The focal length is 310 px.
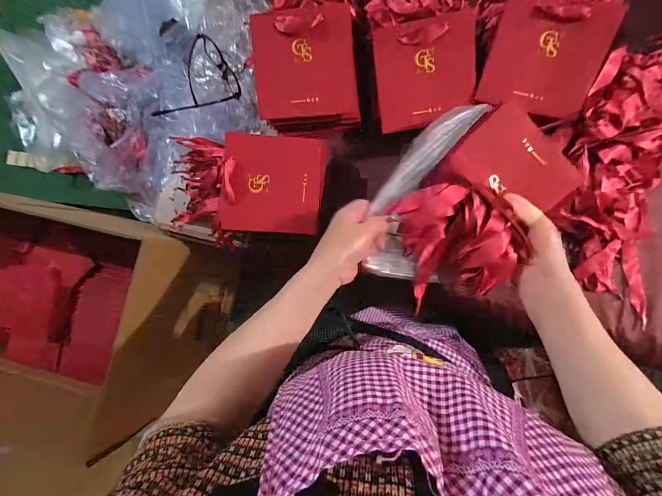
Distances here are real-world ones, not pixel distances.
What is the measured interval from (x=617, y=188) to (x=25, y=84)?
1.140 meters

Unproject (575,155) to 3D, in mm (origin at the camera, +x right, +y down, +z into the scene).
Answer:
(356, -134, 453)

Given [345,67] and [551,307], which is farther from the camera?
[345,67]

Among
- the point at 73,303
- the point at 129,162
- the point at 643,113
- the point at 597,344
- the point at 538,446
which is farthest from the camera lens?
the point at 73,303

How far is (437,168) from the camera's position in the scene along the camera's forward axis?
1.251ft

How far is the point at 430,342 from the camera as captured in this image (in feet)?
1.336

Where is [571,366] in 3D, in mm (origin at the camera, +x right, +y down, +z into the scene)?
(261, 128, 338)

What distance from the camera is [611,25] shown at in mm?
398

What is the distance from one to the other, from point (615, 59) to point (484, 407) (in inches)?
20.23

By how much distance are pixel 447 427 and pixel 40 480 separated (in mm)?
1691

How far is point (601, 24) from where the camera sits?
0.401 m

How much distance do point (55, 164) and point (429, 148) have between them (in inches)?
36.82

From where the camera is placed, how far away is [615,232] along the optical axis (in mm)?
462

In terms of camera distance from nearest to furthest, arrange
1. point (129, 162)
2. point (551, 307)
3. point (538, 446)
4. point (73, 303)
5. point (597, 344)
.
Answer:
point (538, 446)
point (597, 344)
point (551, 307)
point (129, 162)
point (73, 303)

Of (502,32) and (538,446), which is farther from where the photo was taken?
(502,32)

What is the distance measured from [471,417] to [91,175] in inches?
32.91

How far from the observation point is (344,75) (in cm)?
45.3

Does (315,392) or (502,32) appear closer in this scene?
(315,392)

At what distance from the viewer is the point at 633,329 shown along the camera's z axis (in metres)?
0.473

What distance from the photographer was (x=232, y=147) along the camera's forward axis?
1.461ft

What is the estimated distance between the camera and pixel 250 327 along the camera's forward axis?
1.088 ft

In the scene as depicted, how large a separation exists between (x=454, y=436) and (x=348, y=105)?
429 mm

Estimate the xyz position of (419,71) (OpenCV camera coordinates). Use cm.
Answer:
(12.9, -25.6, 45.1)
